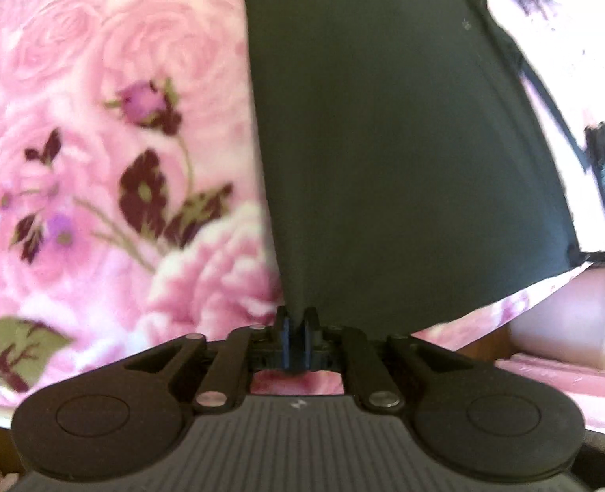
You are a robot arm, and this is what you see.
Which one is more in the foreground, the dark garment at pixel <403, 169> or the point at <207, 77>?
the point at <207, 77>
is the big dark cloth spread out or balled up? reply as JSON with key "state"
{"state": "spread out"}
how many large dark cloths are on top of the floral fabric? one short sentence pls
There is one large dark cloth.
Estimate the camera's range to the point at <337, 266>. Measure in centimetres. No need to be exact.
~19 cm
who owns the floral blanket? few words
Can't tell from the photo.
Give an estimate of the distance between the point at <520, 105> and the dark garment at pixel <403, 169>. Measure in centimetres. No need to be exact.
~30 cm
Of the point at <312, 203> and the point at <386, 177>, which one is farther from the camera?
the point at <386, 177>
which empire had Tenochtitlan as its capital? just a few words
The Aztec Empire
